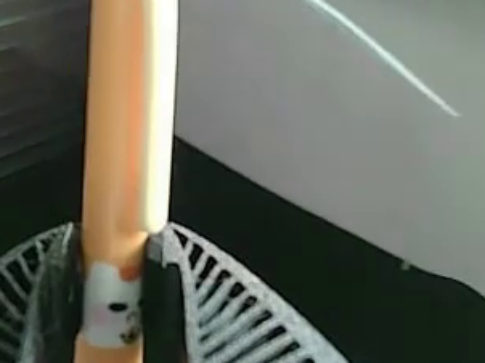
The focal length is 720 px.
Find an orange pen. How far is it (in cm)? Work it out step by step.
Position in the image: (126, 65)
Edges: (83, 170), (168, 174)
Size in pixels = sqrt((168 - 83)^2 + (174 - 170)^2) = 85 px
Real size: about 1.6 cm
Distance from the camera = focal length * real size / size in pixels = 720 * 1.6 / 85 = 13.6 cm
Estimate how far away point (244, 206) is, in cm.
72.2
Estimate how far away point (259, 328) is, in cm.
10.2
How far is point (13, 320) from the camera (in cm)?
10.5
